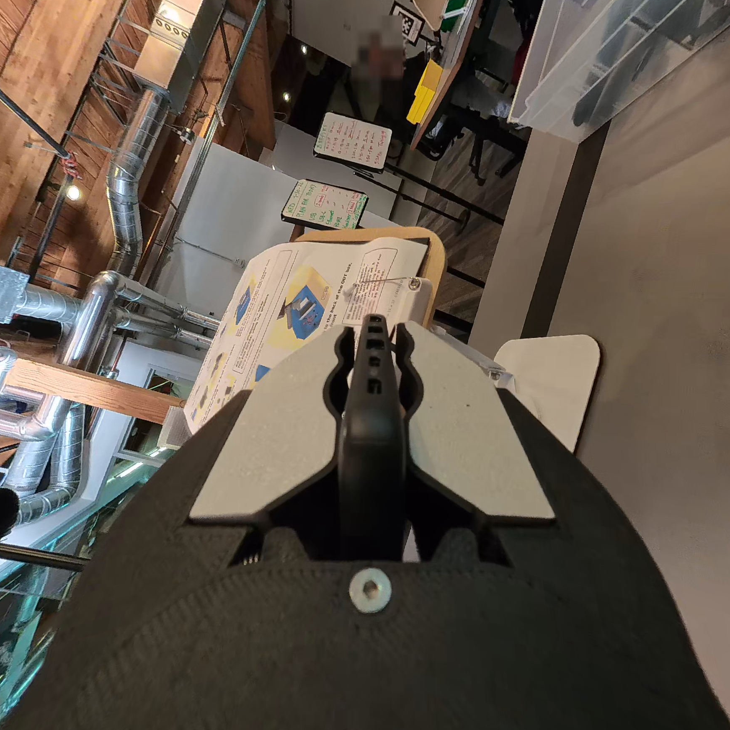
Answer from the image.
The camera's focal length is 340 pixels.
- farther from viewpoint the spot at (636, 450) vs the spot at (61, 130): spot at (61, 130)
- distance from the spot at (241, 23) to the spot at (636, 450) (feet): 21.5
- range to the spot at (233, 51) (feet): 14.5
- depth at the spot at (286, 292) (feet): 1.4
- the spot at (395, 273) z-depth (feet): 1.1
- estimated depth of the spot at (241, 23) (feet): 14.6
- camera-to-spot at (2, 115) distance (feet): 7.5
